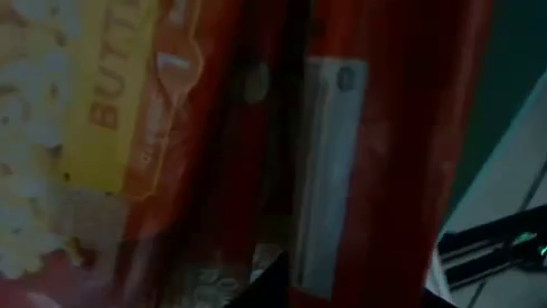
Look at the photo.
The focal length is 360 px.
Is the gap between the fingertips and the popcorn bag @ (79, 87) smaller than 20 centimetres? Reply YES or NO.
YES

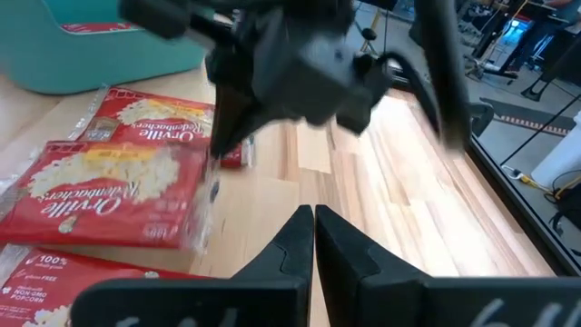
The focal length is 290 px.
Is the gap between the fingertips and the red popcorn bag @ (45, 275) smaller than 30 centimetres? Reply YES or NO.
YES

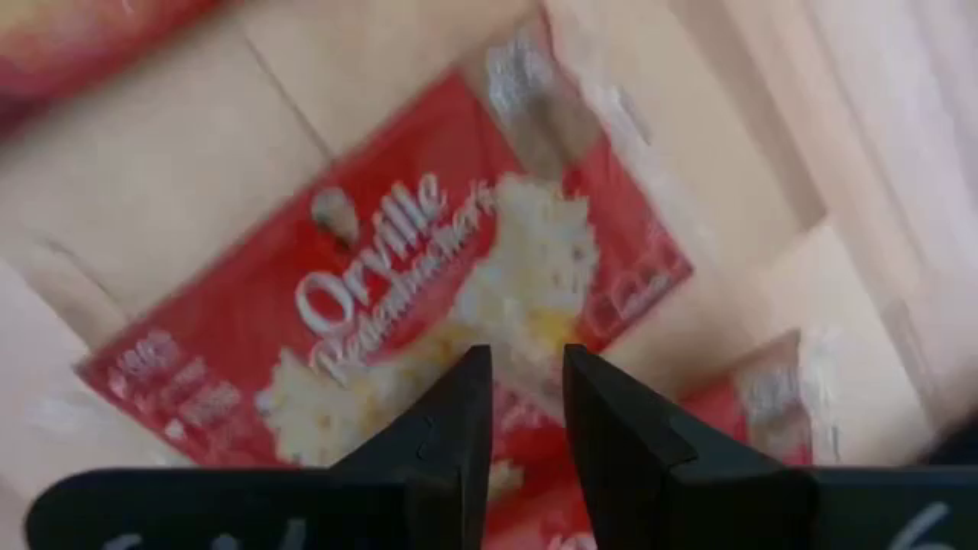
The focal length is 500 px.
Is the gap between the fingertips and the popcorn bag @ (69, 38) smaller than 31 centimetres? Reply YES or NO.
YES

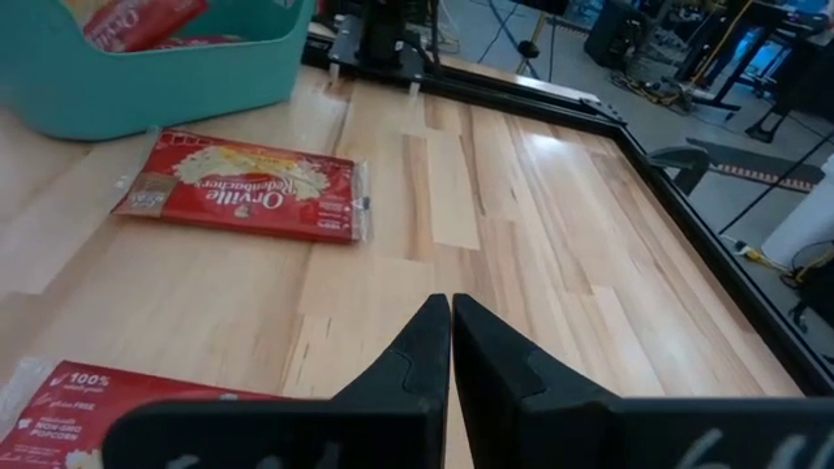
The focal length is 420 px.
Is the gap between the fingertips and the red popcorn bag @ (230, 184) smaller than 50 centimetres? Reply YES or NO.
YES

